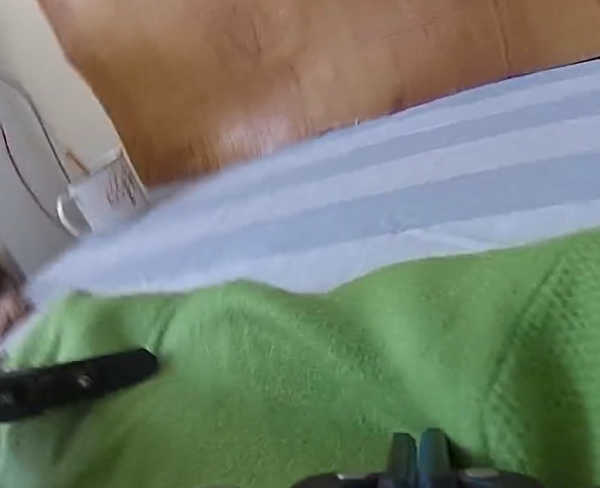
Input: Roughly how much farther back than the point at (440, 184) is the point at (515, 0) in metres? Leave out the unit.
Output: 0.183
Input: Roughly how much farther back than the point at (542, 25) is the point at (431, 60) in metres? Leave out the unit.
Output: 0.082
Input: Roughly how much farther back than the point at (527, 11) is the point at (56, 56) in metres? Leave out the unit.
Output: 0.369
